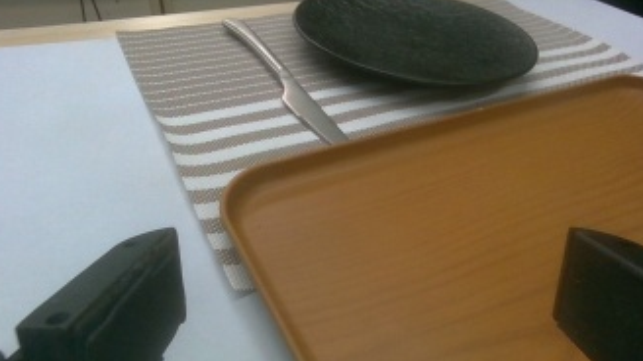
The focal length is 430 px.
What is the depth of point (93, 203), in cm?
21.3
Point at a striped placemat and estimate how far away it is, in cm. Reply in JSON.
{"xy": [210, 91], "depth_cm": 30.3}
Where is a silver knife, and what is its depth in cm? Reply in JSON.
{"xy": [298, 101], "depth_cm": 29.9}
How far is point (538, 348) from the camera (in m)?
0.174
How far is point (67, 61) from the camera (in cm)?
31.7
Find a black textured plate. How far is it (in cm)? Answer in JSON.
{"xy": [418, 38], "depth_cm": 38.7}
